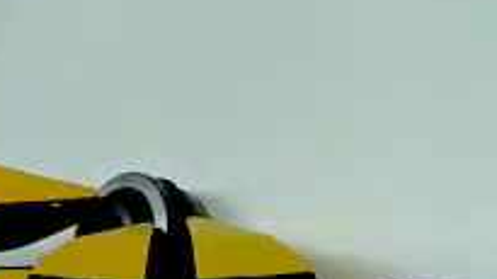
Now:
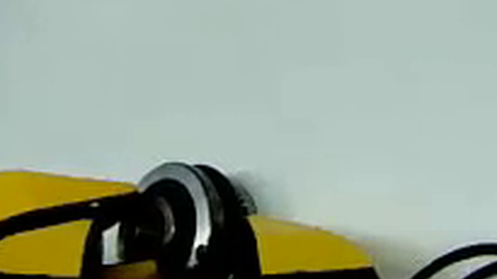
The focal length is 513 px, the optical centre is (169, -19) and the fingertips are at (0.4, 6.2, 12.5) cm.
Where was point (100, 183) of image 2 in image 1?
[63, 184]
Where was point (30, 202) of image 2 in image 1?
out of view
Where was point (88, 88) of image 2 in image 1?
[59, 86]
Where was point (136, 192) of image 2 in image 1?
[97, 197]
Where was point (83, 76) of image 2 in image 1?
[56, 73]
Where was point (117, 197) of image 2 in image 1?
[78, 200]
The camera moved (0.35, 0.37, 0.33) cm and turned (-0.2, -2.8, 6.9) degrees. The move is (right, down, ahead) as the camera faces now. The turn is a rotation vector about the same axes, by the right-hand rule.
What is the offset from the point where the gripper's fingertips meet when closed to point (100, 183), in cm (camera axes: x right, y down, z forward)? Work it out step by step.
Same point in image 1: (63, 184)
Lens distortion: too large to triangulate
Estimated depth: about 14.2 cm
Right of the camera: about -2.0 cm
Down from the camera: about 5.9 cm
From the fingertips = (right, down, depth) - fingertips = (-2.0, 5.9, 14.2) - (0.4, 6.2, 12.5) = (-2.4, -0.3, 1.7) cm
Between the fingers? no
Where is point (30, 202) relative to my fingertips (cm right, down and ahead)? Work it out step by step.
Same point in image 1: out of view, so can't triangulate
Estimated depth: about 13.4 cm
Right of the camera: about -4.0 cm
Down from the camera: about 6.4 cm
From the fingertips = (right, down, depth) - fingertips = (-4.0, 6.4, 13.4) - (0.4, 6.2, 12.5) = (-4.4, 0.2, 0.9) cm
Between the fingers? maybe
